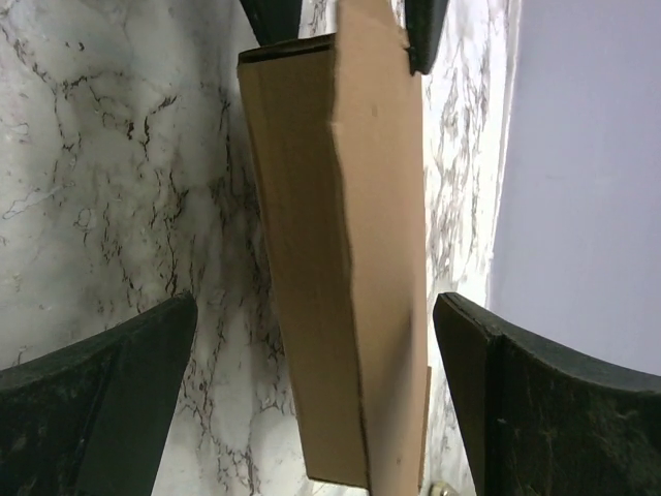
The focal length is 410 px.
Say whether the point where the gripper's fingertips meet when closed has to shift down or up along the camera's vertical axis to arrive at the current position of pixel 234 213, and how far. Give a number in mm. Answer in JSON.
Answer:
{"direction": "up", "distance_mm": 36}

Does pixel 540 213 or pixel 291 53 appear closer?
pixel 291 53

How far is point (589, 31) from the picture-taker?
1.663 ft

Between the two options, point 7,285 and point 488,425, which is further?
point 7,285

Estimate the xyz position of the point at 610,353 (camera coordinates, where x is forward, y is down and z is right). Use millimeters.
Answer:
(479, 124, 332)

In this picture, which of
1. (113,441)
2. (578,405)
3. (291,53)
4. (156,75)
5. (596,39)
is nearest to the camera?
(578,405)

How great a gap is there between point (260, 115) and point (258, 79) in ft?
0.034

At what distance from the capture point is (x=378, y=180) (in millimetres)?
102

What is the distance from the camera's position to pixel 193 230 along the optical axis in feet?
0.604

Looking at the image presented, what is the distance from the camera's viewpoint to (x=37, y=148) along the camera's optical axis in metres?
0.135

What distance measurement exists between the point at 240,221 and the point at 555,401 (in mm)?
164

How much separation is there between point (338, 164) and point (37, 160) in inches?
4.51

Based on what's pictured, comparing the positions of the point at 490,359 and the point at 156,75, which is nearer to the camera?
the point at 490,359

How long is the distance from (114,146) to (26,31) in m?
0.042

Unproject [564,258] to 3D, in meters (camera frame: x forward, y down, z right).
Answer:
(0.514, 0.011, 0.295)

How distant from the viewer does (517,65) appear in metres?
0.558

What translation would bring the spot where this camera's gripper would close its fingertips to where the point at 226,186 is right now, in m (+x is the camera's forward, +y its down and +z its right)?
(0.047, -0.049, -0.044)

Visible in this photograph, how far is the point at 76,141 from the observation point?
5.65 inches

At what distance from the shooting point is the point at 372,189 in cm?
9.9

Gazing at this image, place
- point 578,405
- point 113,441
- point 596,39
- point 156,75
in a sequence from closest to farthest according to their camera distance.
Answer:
point 578,405 < point 113,441 < point 156,75 < point 596,39

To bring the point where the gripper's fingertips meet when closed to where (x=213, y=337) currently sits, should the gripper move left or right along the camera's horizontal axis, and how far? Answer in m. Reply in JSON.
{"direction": "left", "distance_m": 0.051}

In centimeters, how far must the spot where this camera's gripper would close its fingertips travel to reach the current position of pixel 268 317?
8.3

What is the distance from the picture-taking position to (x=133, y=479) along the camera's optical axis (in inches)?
3.97

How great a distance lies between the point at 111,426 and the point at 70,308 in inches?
2.92

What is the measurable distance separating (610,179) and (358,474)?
48.9 centimetres

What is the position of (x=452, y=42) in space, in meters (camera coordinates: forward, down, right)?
(0.388, -0.199, 0.116)

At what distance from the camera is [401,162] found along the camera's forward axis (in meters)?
0.125
